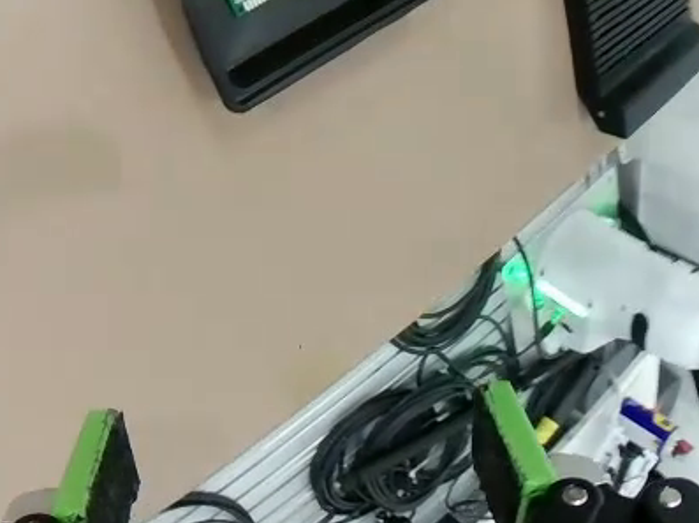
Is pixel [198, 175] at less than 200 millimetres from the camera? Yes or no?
no
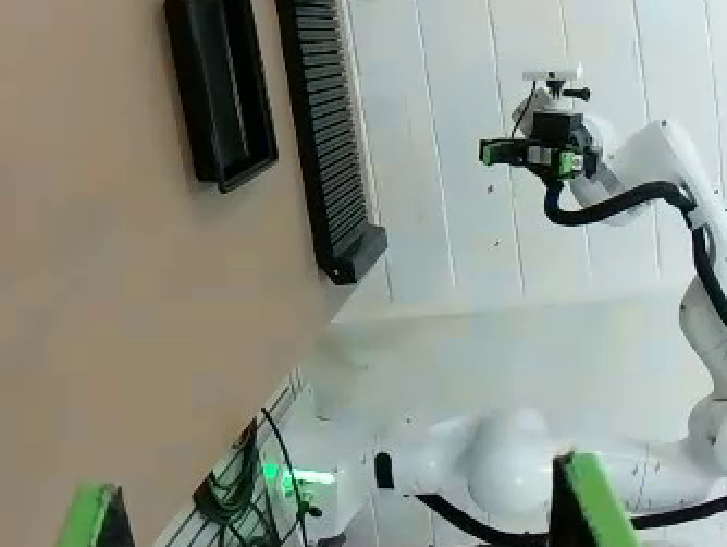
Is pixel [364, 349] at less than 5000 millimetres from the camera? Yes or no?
yes
